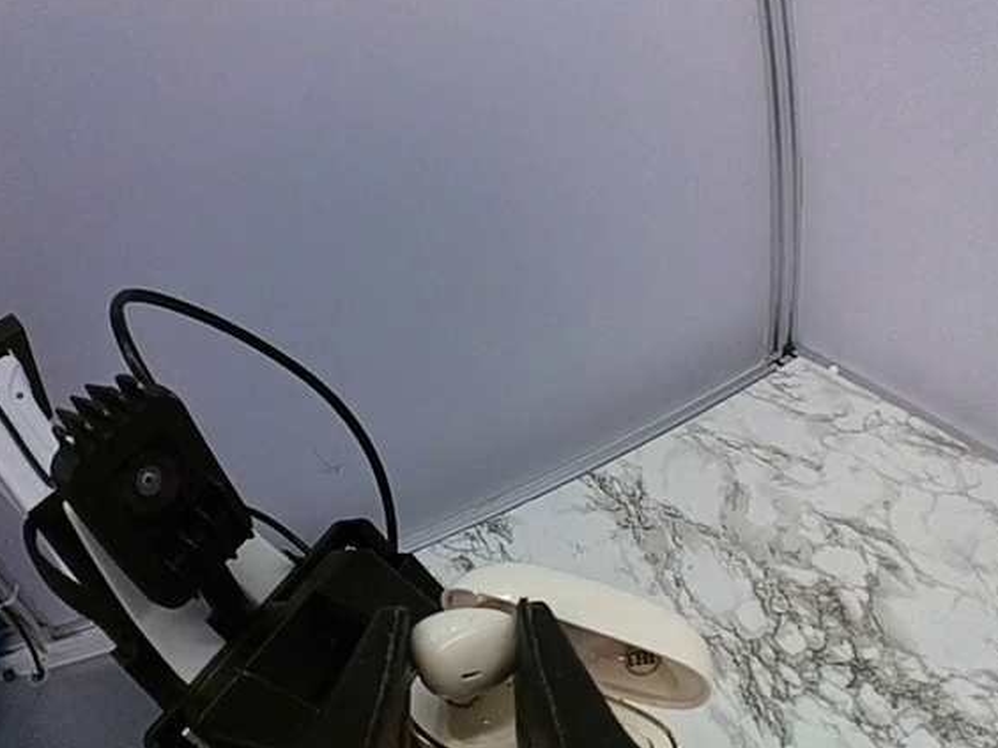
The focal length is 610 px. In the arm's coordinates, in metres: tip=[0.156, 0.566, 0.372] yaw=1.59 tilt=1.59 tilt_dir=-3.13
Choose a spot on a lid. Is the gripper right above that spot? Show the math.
Lid: at (643, 655)
Spot straight below the gripper: (464, 632)
Gap right in the picture ≈ 0.030 m
Gap up in the picture ≈ -0.005 m
Picture right, in the arm's axes = (cos(yaw), sin(yaw)) = (cos(1.59), sin(1.59)) = (-0.019, 1.000)
Picture up, in the arm's axes = (-sin(yaw), cos(yaw)) = (-1.000, -0.019)
Move = gap right × picture right + gap up × picture up = 0.030 × (-0.019, 1.000) + (-0.005) × (-1.000, -0.019) = (0.004, 0.030) m
Goal = tip + move = (0.156, 0.566) + (0.004, 0.030) = (0.160, 0.596) m
Length of the move = √(0.004² + 0.030²) = 0.030 m
Lined up (within 0.02 m)? 0.030 ≥ 0.02, so no
